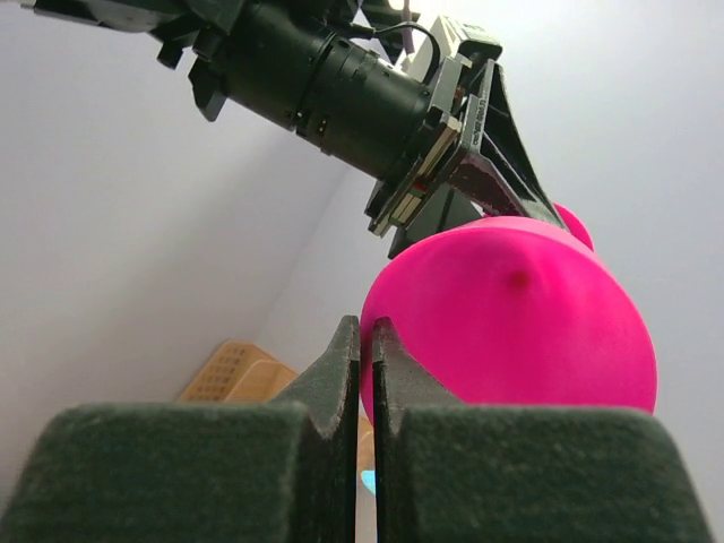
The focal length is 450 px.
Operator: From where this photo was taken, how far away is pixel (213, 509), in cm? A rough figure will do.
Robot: 3 centimetres
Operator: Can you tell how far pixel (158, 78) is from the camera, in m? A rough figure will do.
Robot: 0.55 metres
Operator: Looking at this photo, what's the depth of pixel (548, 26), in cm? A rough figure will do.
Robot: 82 centimetres
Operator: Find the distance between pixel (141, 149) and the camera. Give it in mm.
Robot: 570 millimetres
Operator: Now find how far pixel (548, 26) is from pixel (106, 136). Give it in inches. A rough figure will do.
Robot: 30 inches
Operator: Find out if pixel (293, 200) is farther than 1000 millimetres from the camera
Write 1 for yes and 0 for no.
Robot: 0
